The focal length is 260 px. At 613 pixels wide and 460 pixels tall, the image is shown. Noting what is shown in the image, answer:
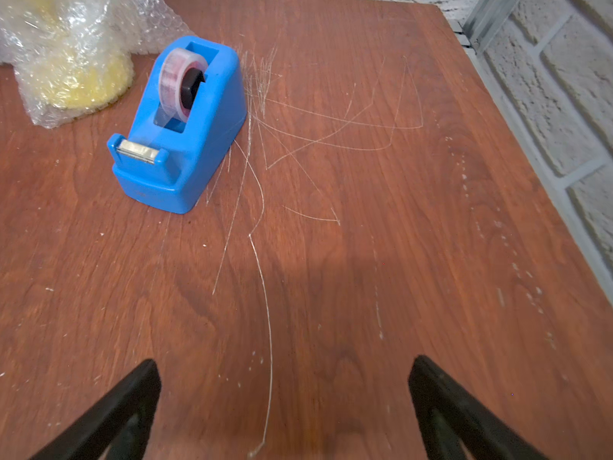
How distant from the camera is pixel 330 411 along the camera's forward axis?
139 mm

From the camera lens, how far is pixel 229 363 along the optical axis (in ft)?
0.460

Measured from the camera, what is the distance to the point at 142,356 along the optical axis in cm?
13.5

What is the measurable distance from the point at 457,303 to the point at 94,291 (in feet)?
0.742

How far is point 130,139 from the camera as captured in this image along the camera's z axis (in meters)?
0.155

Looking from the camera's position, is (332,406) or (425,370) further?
(332,406)

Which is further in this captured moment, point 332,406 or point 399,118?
point 399,118

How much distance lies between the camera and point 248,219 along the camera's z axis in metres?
0.178

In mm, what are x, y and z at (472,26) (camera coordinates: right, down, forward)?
(245, -283, 398)

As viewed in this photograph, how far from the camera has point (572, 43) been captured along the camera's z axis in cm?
27.8

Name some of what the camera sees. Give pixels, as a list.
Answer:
- wrapped yellow glass (70, 68)

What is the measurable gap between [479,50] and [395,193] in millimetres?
345

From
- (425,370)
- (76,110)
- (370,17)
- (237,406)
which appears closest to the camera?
(425,370)

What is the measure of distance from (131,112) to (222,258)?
0.146 m

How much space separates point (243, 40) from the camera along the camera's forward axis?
26.4cm

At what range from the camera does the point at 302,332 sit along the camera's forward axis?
153 millimetres

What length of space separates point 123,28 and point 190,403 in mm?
242

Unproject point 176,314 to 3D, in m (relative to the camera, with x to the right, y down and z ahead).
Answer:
(-0.077, 0.046, 0.146)
